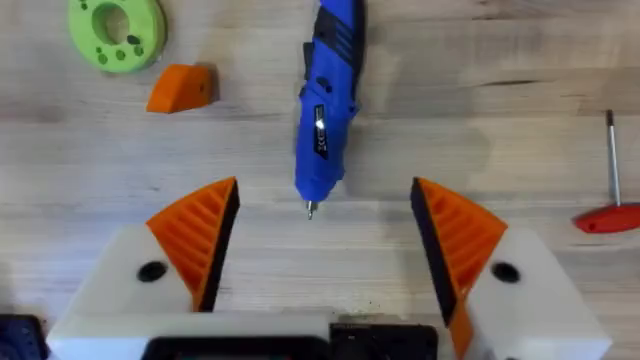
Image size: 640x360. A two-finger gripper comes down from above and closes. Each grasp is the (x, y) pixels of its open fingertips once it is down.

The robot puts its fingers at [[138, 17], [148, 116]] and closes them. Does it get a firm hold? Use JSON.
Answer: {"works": false, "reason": "slips"}

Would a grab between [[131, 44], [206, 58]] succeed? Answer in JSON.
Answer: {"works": false, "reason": "misses"}

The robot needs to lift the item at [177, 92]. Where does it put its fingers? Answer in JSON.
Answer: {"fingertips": [[137, 85], [215, 97]]}

